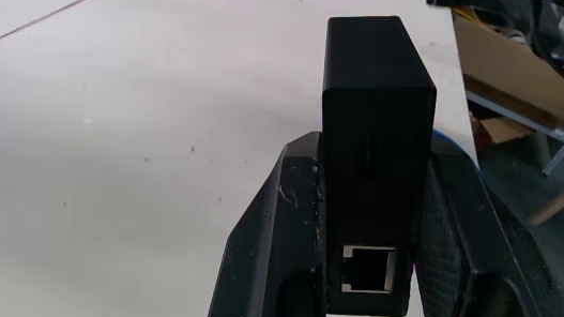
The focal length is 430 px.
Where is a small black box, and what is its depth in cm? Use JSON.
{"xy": [380, 91], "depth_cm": 7.4}
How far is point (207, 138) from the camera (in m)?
0.290
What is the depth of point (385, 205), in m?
0.082
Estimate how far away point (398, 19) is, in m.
0.109
